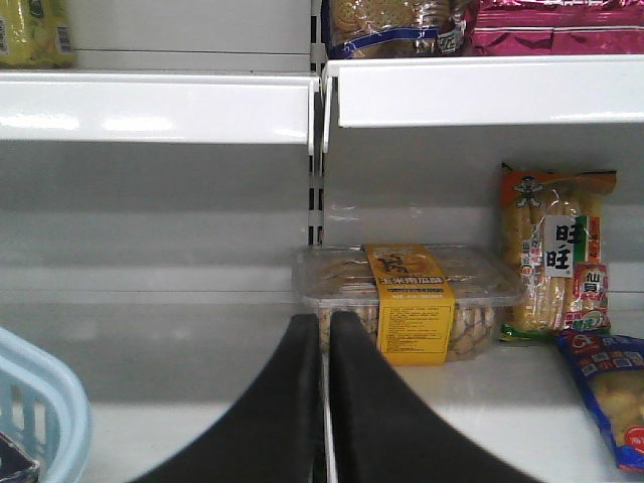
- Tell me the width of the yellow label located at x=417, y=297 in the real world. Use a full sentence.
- From the image, the width of the yellow label located at x=417, y=297 is estimated at 72 mm.
